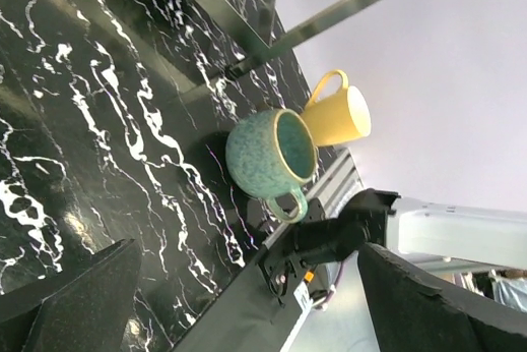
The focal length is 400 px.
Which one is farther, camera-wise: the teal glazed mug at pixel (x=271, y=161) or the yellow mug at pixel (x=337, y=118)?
The yellow mug.
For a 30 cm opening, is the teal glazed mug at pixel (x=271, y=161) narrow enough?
Yes.
